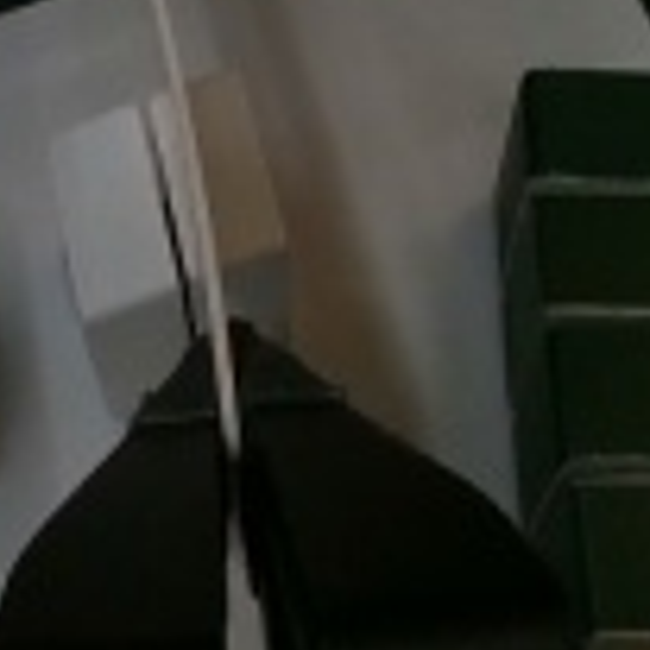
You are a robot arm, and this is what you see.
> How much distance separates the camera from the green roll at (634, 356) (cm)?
18.9
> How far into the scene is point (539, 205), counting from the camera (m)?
0.200
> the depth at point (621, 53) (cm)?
25.8
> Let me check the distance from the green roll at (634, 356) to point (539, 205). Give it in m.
0.028
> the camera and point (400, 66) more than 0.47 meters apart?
No
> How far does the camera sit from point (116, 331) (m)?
0.193
